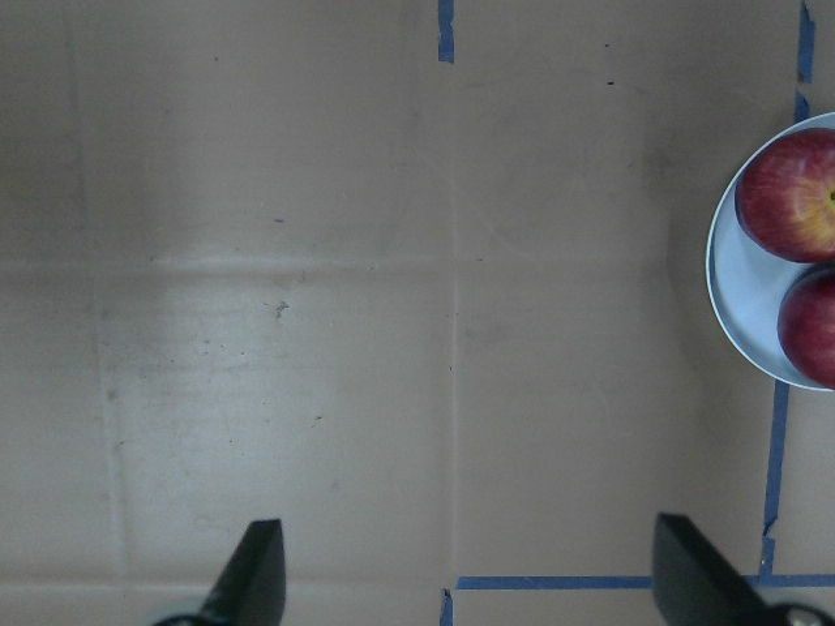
Q1. Is the apple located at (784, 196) out of reach for the gripper fingertips if they can only go 60 cm in a straight line?
A1. No.

Q2. gripper needs to avoid the plate located at (749, 281) — move left or right?
A2. Left.

Q3. Looking at this image, if the gripper moves 20 cm forward, will the fingertips travel beyond the plate located at (749, 281)?
A3. No.

